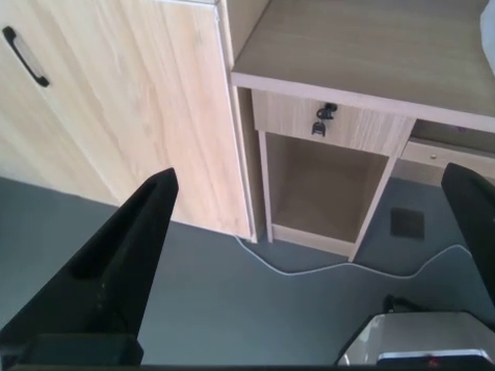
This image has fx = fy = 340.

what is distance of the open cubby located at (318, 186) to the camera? 102.2 centimeters.
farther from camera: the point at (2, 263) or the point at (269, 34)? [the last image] The point at (2, 263).
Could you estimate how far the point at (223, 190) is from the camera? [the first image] 81.2 centimeters.
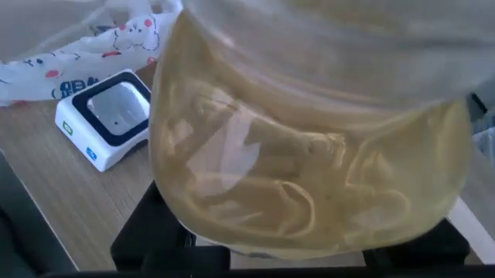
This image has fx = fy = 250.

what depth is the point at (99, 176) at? 30.0 centimeters.
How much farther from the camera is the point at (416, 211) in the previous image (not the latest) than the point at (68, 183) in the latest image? 77.7 centimeters.
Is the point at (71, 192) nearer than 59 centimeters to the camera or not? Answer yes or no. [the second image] Yes.
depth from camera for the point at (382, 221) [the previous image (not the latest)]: 106.4 centimeters.
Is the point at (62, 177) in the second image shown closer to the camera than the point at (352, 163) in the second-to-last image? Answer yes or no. Yes.
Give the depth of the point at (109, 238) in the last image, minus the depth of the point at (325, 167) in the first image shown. -78.7 centimeters.
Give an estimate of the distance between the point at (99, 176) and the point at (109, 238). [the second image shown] 7.3 centimeters.
